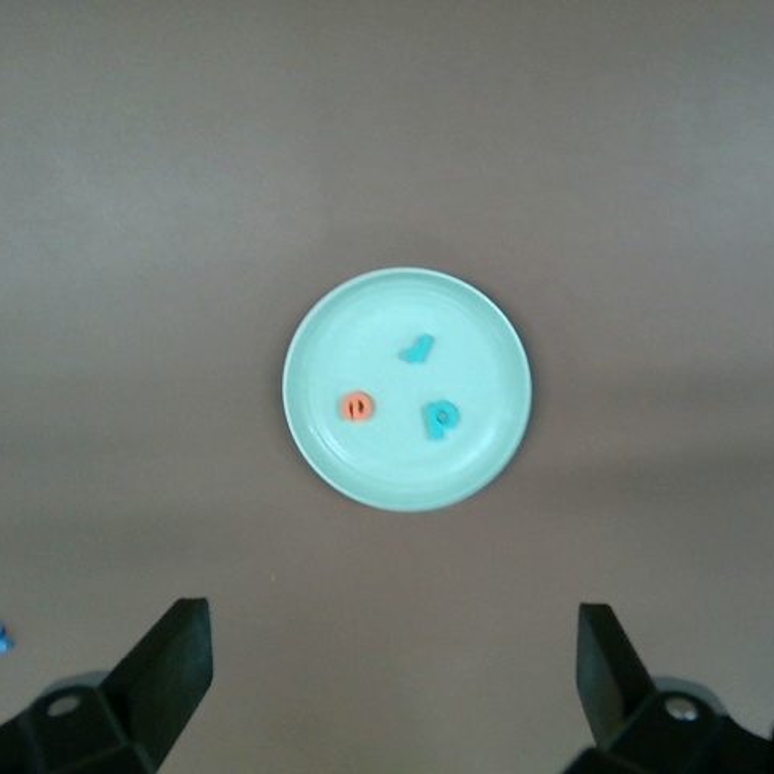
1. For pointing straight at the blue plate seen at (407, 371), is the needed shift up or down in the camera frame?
up
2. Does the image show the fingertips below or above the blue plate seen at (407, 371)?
below
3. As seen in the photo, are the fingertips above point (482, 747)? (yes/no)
yes
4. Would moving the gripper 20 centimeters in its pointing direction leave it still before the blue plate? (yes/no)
yes
